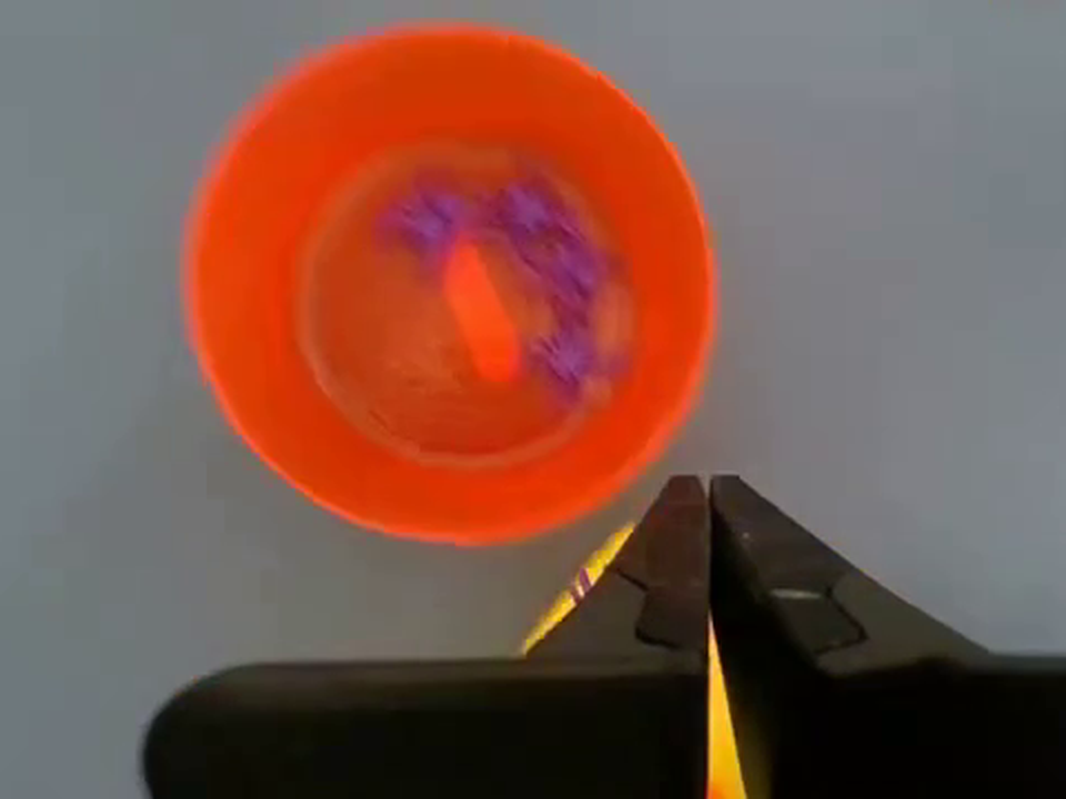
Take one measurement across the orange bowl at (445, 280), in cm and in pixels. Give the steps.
Physical span ≈ 11.8 cm
Edge pixels: (185, 286), (713, 286)
Span in pixels = 713 − 185 = 528 px
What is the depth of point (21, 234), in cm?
18.4
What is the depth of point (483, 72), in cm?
17.4
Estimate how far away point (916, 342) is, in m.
0.235
